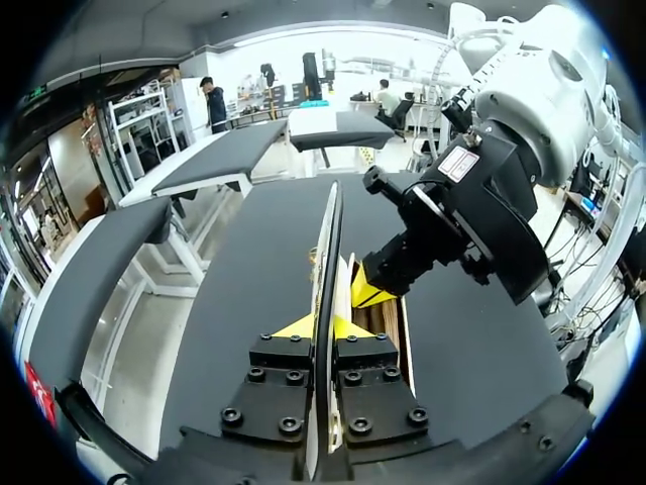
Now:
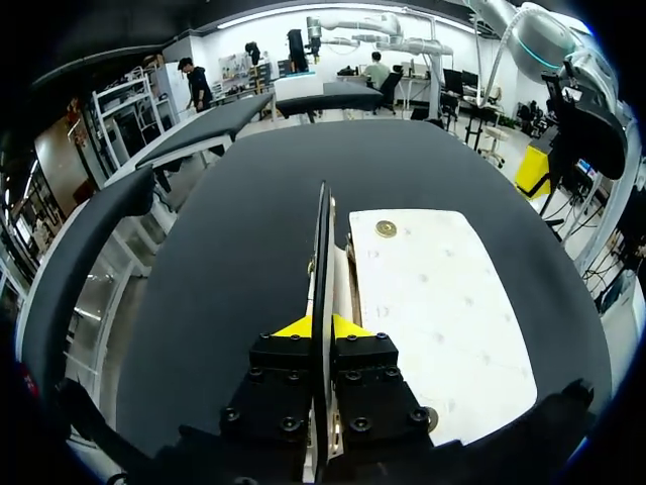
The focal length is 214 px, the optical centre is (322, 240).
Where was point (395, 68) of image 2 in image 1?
[406, 95]
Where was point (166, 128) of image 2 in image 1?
[181, 147]
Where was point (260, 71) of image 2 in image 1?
[275, 93]
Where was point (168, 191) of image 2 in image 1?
[182, 217]
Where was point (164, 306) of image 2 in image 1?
[203, 362]
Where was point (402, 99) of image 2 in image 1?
[413, 125]
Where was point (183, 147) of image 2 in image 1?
[199, 179]
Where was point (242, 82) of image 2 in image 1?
[257, 102]
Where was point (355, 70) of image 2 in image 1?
[368, 95]
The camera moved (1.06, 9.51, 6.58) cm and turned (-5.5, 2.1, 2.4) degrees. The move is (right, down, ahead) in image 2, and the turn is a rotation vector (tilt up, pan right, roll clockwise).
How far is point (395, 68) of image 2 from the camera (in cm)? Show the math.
Same point in image 1: (406, 95)
Lens distortion: too large to triangulate
Depth by eye ≈ 291.7 cm
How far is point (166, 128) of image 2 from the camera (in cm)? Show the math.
Same point in image 1: (181, 147)
Lens distortion: too large to triangulate
Depth by eye ≈ 274.1 cm
